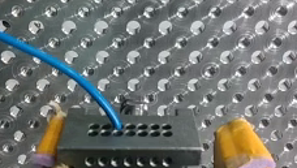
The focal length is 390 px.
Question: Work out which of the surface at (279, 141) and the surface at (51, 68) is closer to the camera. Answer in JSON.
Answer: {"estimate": "surface at (51, 68)"}

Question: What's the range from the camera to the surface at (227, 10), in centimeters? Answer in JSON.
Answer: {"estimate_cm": 23.8}

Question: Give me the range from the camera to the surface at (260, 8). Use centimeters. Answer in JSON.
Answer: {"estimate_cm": 23.8}

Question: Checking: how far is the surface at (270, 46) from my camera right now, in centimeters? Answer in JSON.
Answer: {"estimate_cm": 25.0}

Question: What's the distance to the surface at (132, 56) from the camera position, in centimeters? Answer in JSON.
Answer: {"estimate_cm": 24.8}

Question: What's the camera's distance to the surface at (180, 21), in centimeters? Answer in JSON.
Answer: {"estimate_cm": 23.8}

